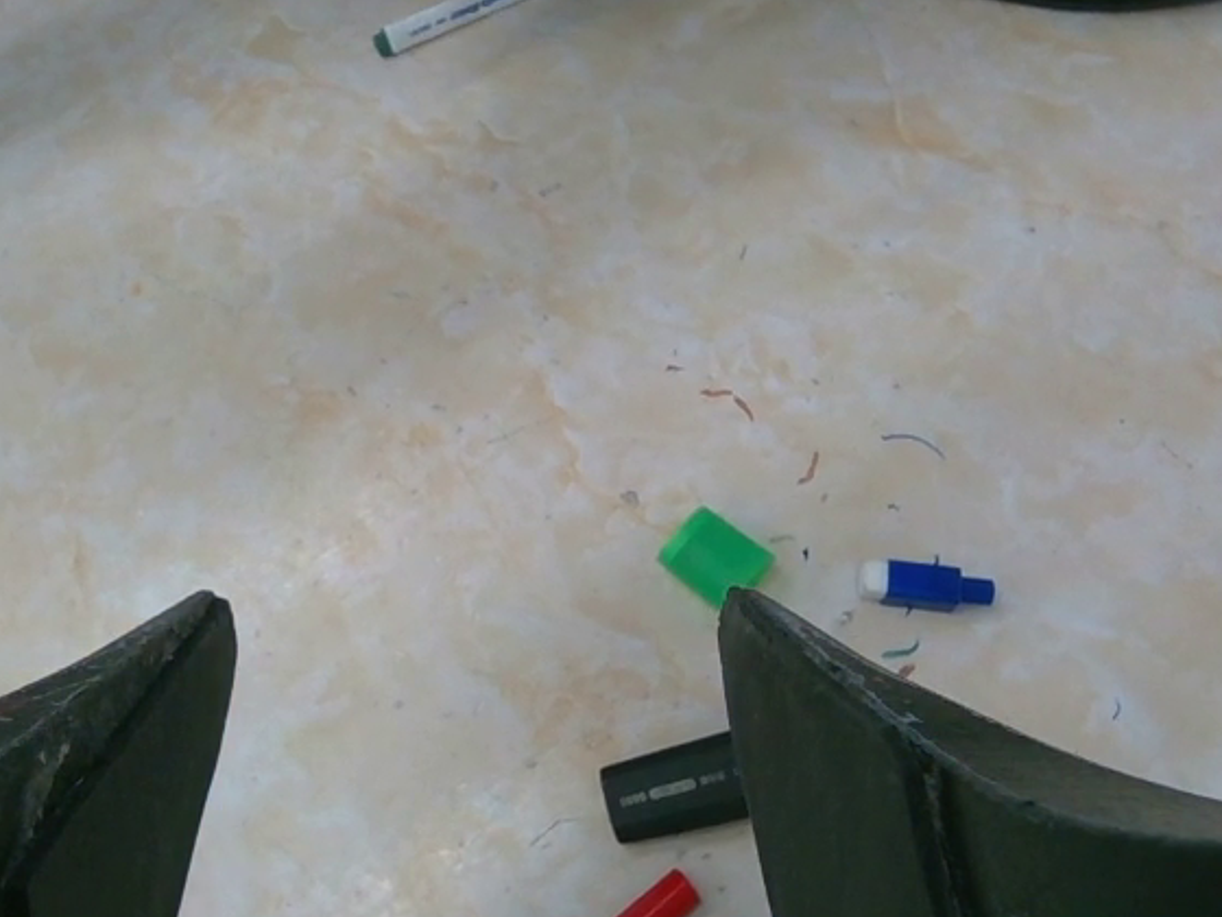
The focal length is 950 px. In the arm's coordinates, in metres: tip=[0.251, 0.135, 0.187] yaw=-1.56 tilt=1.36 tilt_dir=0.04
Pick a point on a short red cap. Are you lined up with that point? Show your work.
Short red cap: at (660, 909)
Where the gripper would land if lowered straight down: (559, 803)
Gap right in the image ~ 0.029 m
Gap up in the image ~ -0.032 m
Image right, in the arm's axes = (cos(yaw), sin(yaw)) = (cos(-1.56), sin(-1.56)) = (0.011, -1.000)
Image up, in the arm's axes = (-sin(yaw), cos(yaw)) = (1.000, 0.011)
Move = gap right * image right + gap up * image up = 0.029 * (0.011, -1.000) + (-0.032) * (1.000, 0.011) = (-0.032, -0.029) m
Goal = tip + move = (0.251, 0.135) + (-0.032, -0.029) = (0.219, 0.106) m
Length of the move = sqrt((-0.032)**2 + (-0.029)**2) = 0.043 m
Lined up (within 0.02 m)? 0.043 >= 0.02, so no
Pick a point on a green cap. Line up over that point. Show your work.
Green cap: at (716, 560)
Where the gripper would land if lowered straight down: (559, 803)
Gap right in the image ~ 0.056 m
Gap up in the image ~ 0.075 m
Image right, in the arm's axes = (cos(yaw), sin(yaw)) = (cos(-1.56), sin(-1.56)) = (0.011, -1.000)
Image up, in the arm's axes = (-sin(yaw), cos(yaw)) = (1.000, 0.011)
Move = gap right * image right + gap up * image up = 0.056 * (0.011, -1.000) + 0.075 * (1.000, 0.011) = (0.076, -0.055) m
Goal = tip + move = (0.251, 0.135) + (0.076, -0.055) = (0.327, 0.080) m
Length of the move = sqrt(0.076**2 + (-0.055)**2) = 0.094 m
Lined up to begin with (within 0.02 m)? 0.094 >= 0.02, so no
